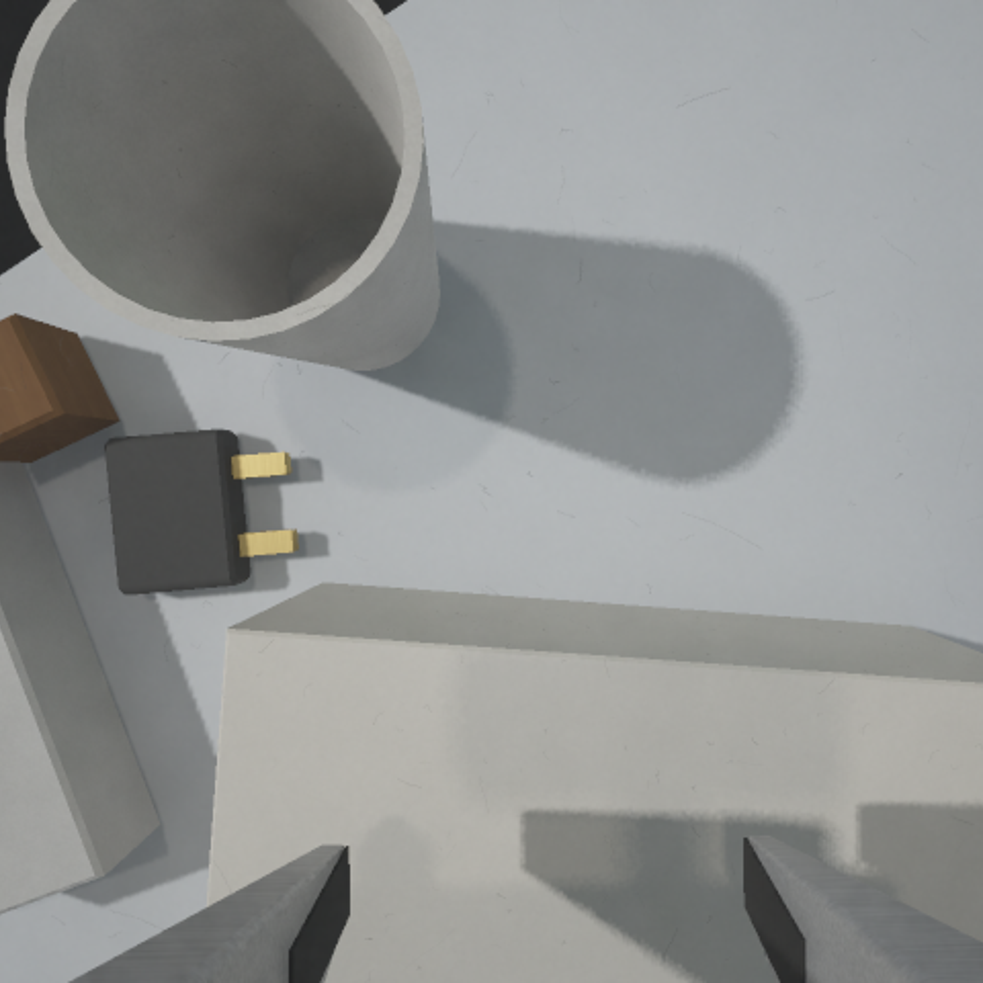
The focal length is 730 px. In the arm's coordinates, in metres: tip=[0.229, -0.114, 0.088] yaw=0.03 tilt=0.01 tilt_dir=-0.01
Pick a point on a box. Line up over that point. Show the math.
Box: pixel (625, 779)
Spot straight below the gripper: (544, 792)
Gap right in the image ≈ 0.016 m
Gap up in the image ≈ 0.003 m
Image right, in the arm's axes = (cos(yaw), sin(yaw)) = (cos(0.03), sin(0.03)) = (1.000, 0.030)
Image up, in the arm's axes = (-sin(yaw), cos(yaw)) = (-0.030, 1.000)
Move = gap right × image right + gap up × image up = 0.016 × (1.000, 0.030) + 0.003 × (-0.030, 1.000) = (0.016, 0.003) m
Target = tip + move = (0.229, -0.114) + (0.016, 0.003) = (0.245, -0.111) m
Distance to move = √(0.016² + 0.003²) = 0.016 m
Already lined up (within 0.02 m)? 0.016 < 0.02, so yes
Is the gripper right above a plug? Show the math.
Plug: pixel (187, 510)
Spot straight below the gripper: (544, 792)
Gap right in the image ≈ -0.097 m
Gap up in the image ≈ 0.056 m
Image right, in the arm's axes = (cos(yaw), sin(yaw)) = (cos(0.03), sin(0.03)) = (1.000, 0.030)
Image up, in the arm's axes = (-sin(yaw), cos(yaw)) = (-0.030, 1.000)
Move = gap right × image right + gap up × image up = -0.097 × (1.000, 0.030) + 0.056 × (-0.030, 1.000) = (-0.099, 0.053) m
Target = tip + move = (0.229, -0.114) + (-0.099, 0.053) = (0.130, -0.061) m
Distance to move = √((-0.099)² + 0.053²) = 0.112 m
Lined up (within 0.02 m)? 0.112 ≥ 0.02, so no
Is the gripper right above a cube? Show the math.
Cube: pixel (17, 390)
Spot straight below the gripper: (544, 792)
Gap right in the image ≈ -0.132 m
Gap up in the image ≈ 0.087 m
Image right, in the arm's axes = (cos(yaw), sin(yaw)) = (cos(0.03), sin(0.03)) = (1.000, 0.030)
Image up, in the arm's axes = (-sin(yaw), cos(yaw)) = (-0.030, 1.000)
Move = gap right × image right + gap up × image up = -0.132 × (1.000, 0.030) + 0.087 × (-0.030, 1.000) = (-0.135, 0.083) m
Target = tip + move = (0.229, -0.114) + (-0.135, 0.083) = (0.094, -0.031) m
Distance to move = √((-0.135)² + 0.083²) = 0.158 m
Lined up (within 0.02 m)? 0.158 ≥ 0.02, so no
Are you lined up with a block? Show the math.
Block: pixel (1, 705)
Spot straight below the gripper: (544, 792)
Gap right in the image ≈ -0.136 m
Gap up in the image ≈ 0.008 m
Image right, in the arm's axes = (cos(yaw), sin(yaw)) = (cos(0.03), sin(0.03)) = (1.000, 0.030)
Image up, in the arm's axes = (-sin(yaw), cos(yaw)) = (-0.030, 1.000)
Move = gap right × image right + gap up × image up = -0.136 × (1.000, 0.030) + 0.008 × (-0.030, 1.000) = (-0.136, 0.004) m
Target = tip + move = (0.229, -0.114) + (-0.136, 0.004) = (0.093, -0.110) m
Distance to move = √((-0.136)² + 0.004²) = 0.136 m
Lined up (within 0.02 m)? 0.136 ≥ 0.02, so no
